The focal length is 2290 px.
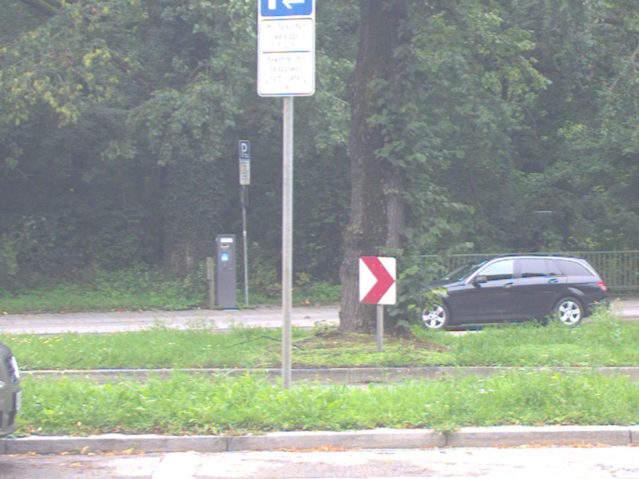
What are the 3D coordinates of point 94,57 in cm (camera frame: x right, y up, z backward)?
(-475, 381, -4847)

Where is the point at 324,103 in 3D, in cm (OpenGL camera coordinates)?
(11, 290, -4913)

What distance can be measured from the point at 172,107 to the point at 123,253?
4.92 meters

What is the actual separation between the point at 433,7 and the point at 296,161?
1060 inches

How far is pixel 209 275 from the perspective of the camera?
52226 mm

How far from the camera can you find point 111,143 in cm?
5258

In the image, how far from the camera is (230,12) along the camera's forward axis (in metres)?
44.1

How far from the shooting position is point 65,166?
52693 mm

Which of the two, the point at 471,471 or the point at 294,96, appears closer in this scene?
the point at 471,471

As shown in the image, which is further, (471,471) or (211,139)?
(211,139)

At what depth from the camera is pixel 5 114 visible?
48.9 m

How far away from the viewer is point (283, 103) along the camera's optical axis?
5348cm

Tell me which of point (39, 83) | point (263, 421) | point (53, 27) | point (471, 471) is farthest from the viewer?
point (53, 27)

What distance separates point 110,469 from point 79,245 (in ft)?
127

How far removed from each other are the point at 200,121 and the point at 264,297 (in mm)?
4872

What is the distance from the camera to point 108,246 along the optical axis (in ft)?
175

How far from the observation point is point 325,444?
14.9 meters

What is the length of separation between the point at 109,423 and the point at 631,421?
3451 mm

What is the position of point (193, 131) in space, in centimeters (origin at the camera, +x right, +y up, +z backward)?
(-263, 225, -4781)

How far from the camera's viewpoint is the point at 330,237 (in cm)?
5536

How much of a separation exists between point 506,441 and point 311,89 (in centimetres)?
3355

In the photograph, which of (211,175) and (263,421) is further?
(211,175)

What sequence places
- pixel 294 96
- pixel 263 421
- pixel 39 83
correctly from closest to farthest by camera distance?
pixel 263 421
pixel 39 83
pixel 294 96
